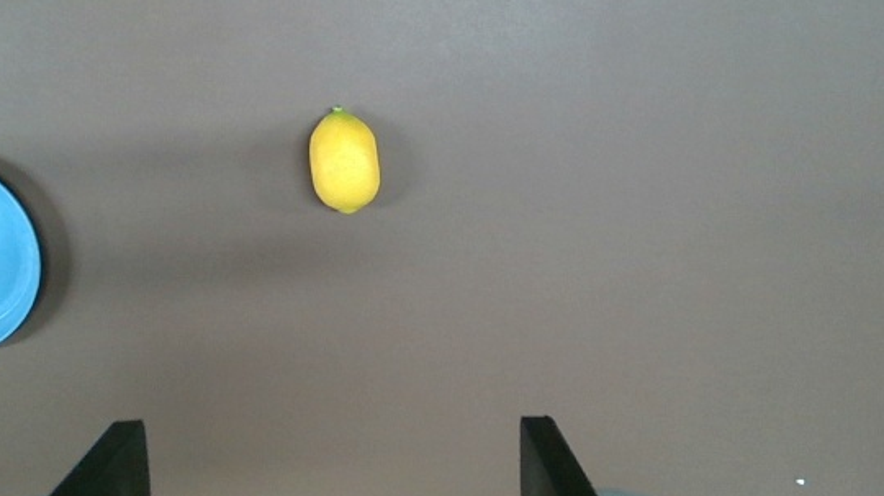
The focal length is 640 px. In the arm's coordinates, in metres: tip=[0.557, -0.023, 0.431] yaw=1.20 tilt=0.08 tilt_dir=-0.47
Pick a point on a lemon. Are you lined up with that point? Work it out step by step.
Lemon: at (342, 151)
Spot straight below the gripper: (363, 180)
Offset right in the image ≈ -0.017 m
Offset up in the image ≈ 0.024 m
Image right, in the arm's axes = (cos(yaw), sin(yaw)) = (cos(1.20), sin(1.20)) = (0.362, 0.932)
Image up, in the arm's axes = (-sin(yaw), cos(yaw)) = (-0.932, 0.362)
Move = offset right × image right + offset up × image up = -0.017 × (0.362, 0.932) + 0.024 × (-0.932, 0.362) = (-0.029, -0.007) m
New position = tip + move = (0.557, -0.023) + (-0.029, -0.007) = (0.528, -0.030) m
Length of the move = √((-0.029)² + (-0.007)²) = 0.030 m
Lined up (within 0.02 m)? 0.030 ≥ 0.02, so no
